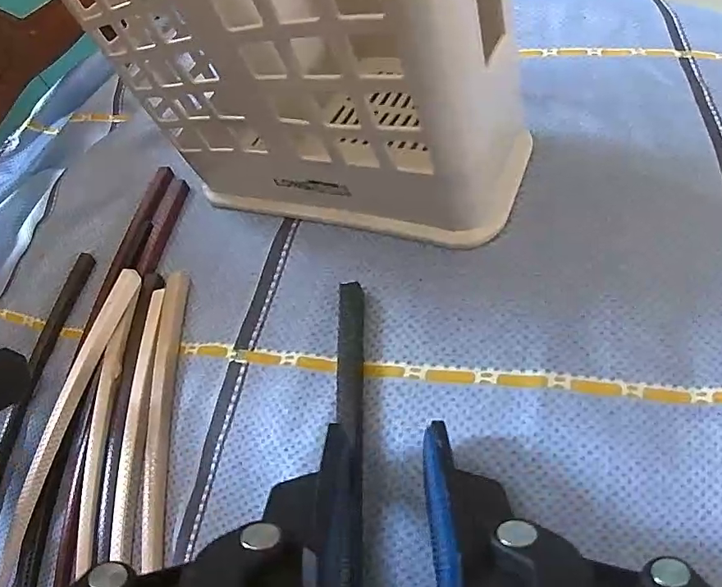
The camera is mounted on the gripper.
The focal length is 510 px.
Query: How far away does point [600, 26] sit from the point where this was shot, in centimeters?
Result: Its depth is about 19.7 centimeters.
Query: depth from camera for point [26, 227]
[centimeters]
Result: Depth: 24.7 centimeters.
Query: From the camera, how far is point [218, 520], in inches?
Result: About 5.3 inches.
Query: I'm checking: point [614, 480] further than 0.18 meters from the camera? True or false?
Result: false
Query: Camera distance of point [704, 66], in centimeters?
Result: Depth: 16.8 centimeters.
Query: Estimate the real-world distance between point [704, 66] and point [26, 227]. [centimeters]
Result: Just about 35.9 centimeters.
